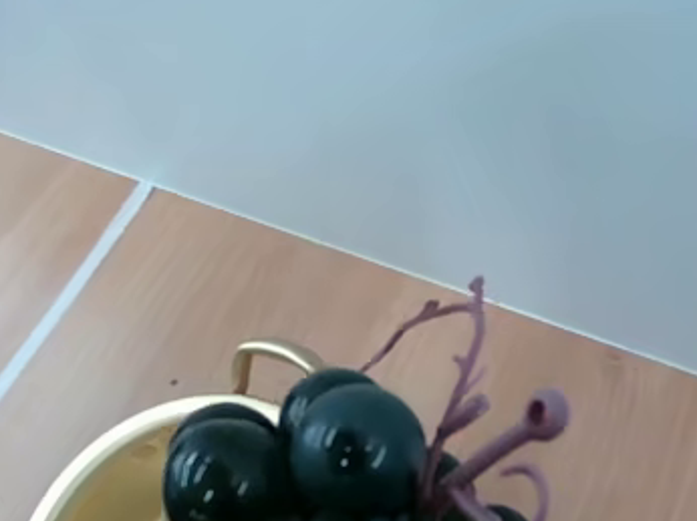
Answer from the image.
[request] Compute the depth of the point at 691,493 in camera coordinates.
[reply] I'd say 14.1 inches.
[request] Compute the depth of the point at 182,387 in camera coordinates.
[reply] I'd say 18.4 inches.
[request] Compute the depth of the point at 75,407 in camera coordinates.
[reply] I'd say 18.9 inches.
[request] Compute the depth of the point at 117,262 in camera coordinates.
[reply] I'd say 21.0 inches.
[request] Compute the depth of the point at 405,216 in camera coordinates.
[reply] I'd say 16.3 inches.
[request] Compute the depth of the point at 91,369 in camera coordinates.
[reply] I'd say 19.3 inches.
